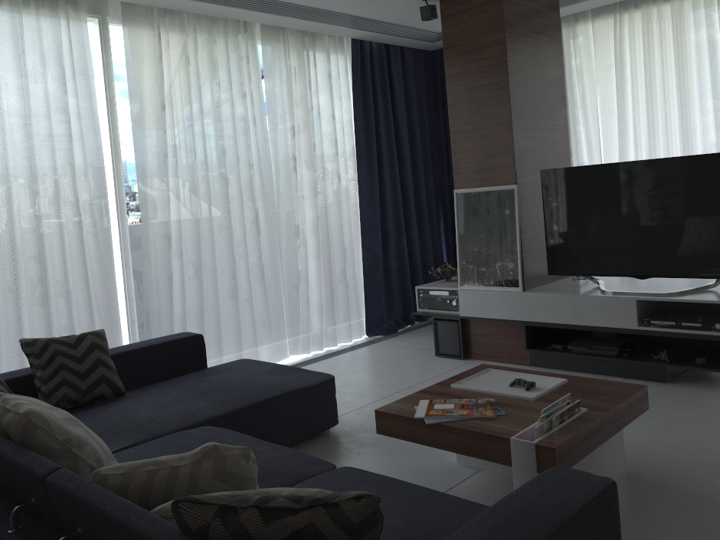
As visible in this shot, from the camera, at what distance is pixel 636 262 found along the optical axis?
410 centimetres

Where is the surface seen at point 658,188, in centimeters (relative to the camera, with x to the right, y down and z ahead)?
(175, -48, 395)

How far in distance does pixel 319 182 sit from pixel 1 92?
7.97 feet

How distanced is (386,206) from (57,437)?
428 cm

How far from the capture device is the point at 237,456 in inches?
64.8

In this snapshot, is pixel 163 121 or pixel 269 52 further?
pixel 269 52

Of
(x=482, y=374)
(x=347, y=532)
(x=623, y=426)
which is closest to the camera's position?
(x=347, y=532)

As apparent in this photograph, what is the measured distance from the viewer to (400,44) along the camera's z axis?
597cm

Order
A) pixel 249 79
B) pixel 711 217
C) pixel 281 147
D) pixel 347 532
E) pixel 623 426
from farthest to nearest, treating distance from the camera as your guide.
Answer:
pixel 281 147 → pixel 249 79 → pixel 711 217 → pixel 623 426 → pixel 347 532

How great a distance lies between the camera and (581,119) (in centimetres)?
557

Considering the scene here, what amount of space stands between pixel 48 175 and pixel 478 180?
2.73 m

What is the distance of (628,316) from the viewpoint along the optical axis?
3977 millimetres

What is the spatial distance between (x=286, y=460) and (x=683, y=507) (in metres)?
1.44

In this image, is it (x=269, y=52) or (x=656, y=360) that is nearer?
(x=656, y=360)

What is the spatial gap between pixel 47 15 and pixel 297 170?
207 centimetres

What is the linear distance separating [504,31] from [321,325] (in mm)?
2612

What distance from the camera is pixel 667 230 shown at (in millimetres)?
3950

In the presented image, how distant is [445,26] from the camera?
4603mm

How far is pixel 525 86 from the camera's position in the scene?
4493 mm

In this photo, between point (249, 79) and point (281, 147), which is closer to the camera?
point (249, 79)

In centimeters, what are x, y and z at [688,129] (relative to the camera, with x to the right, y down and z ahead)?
(246, -105, 502)

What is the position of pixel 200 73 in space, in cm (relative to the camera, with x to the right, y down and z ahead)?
(-112, -137, 464)

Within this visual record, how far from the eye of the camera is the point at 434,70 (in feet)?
21.0
